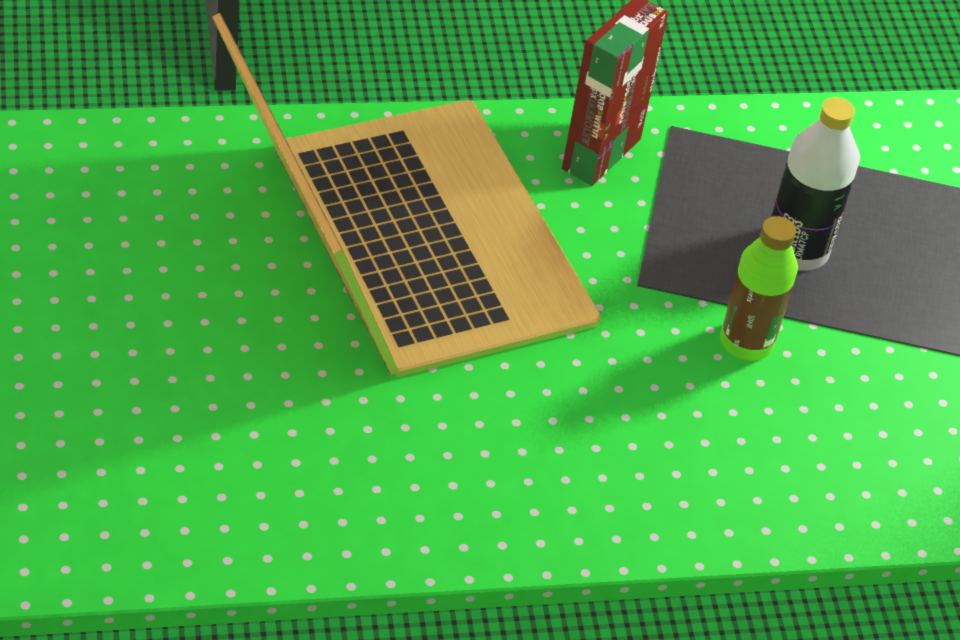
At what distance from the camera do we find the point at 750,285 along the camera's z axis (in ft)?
7.140

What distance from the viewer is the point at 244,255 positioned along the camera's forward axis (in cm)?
226.4

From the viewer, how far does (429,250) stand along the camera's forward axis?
7.471 feet

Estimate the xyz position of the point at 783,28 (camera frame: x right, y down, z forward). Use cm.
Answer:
(48.6, -46.7, 385.2)

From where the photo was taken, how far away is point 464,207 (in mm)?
2320

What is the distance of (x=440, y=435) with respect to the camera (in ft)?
7.032

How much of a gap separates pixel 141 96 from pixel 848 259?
1.540 m

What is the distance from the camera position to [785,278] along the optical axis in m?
2.168

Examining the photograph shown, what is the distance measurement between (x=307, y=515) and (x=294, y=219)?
35.4 centimetres

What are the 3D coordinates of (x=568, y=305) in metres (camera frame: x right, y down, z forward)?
(0.083, -0.014, 2.249)

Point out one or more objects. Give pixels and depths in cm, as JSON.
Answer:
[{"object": "bottle", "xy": [819, 182], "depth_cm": 223.8}, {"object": "laptop", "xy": [430, 233], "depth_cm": 229.1}]

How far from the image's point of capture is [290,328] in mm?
2209

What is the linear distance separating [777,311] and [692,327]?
0.323ft

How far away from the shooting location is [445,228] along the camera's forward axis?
2.297 meters

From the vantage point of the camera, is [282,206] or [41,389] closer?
[41,389]

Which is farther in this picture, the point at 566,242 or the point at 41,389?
the point at 566,242

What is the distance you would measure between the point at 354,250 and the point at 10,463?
0.394 m

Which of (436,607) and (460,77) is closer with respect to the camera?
(436,607)
